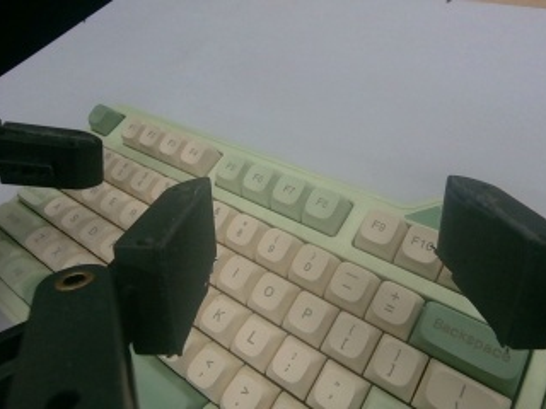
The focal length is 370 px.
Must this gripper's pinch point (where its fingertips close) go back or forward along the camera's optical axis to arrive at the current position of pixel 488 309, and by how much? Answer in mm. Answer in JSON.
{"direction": "back", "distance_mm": 33}

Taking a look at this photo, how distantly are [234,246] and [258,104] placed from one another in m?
0.147

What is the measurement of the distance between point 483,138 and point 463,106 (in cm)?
3.1

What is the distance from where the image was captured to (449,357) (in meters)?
0.123

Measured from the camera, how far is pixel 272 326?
0.497 feet

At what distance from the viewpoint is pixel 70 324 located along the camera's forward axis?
2.37 inches

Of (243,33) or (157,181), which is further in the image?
(243,33)

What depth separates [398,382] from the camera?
12.4cm

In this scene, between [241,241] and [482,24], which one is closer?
[241,241]

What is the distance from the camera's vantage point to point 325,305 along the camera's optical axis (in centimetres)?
14.7

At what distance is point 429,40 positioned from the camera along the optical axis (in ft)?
0.921

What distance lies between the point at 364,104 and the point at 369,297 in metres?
0.158

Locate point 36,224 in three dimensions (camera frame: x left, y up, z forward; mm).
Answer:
(135, -11, 223)

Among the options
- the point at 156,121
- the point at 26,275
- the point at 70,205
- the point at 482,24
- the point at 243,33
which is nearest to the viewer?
the point at 26,275

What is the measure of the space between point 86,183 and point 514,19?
0.315 meters

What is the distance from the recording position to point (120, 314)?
0.210 feet

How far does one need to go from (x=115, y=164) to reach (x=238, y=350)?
14.1 cm

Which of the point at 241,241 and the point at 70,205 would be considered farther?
the point at 70,205

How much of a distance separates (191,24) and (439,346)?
1.269ft

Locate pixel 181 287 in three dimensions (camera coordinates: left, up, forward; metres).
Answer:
(0.019, -0.017, 0.078)

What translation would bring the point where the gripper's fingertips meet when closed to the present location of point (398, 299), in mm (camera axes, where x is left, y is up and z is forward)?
(-30, -29, 25)

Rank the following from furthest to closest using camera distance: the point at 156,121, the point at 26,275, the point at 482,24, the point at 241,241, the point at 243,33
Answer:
the point at 243,33, the point at 482,24, the point at 156,121, the point at 26,275, the point at 241,241

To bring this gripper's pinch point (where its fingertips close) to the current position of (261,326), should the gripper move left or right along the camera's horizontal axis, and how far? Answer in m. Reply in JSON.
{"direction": "left", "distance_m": 0.022}

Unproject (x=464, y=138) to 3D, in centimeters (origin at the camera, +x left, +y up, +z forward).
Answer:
(-11.7, 4.0, 21.7)

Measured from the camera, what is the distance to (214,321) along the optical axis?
15.7 cm

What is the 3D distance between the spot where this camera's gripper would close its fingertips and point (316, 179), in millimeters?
75

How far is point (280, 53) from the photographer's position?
12.63 inches
